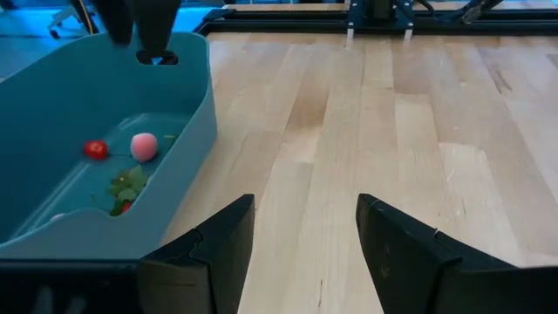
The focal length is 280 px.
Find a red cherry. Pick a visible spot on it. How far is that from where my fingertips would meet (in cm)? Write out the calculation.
Where the fingertips would meet: at (307, 209), depth ~ 11.0 cm
Red cherry: at (96, 148), depth ~ 34.7 cm
Forward = object depth - fingertip depth = 34.7 - 11.0 = 23.7 cm
Right of the fingertips ~ -23.9 cm
Down from the fingertips ~ -3.3 cm
Straight-line distance = sqrt(forward**2 + right**2 + down**2) = sqrt(23.7**2 + (-23.9)**2 + (-3.3)**2) = 33.8 cm
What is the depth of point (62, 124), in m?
0.329
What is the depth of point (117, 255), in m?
0.215
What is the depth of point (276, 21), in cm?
60.1
